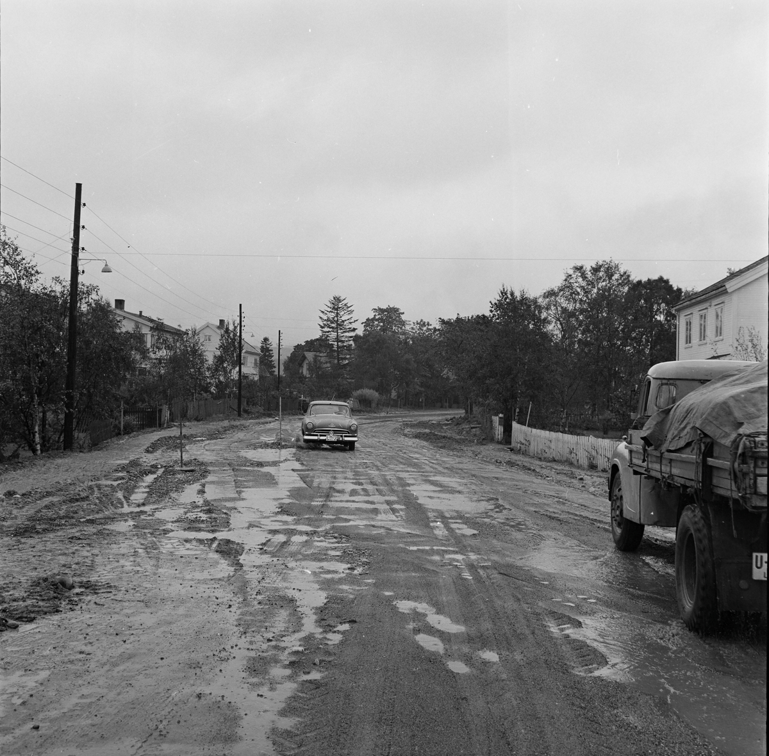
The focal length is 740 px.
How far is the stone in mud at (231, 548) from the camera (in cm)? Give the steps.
Endpoints: (216, 544), (242, 553)
Real span ≈ 33.0 cm
Span in the image = √((242 - 216)² + (553 - 544)²) = 28 px
Distance = focal length · real span / span in the image = 740 · 33.0 / 28 = 872.1 cm
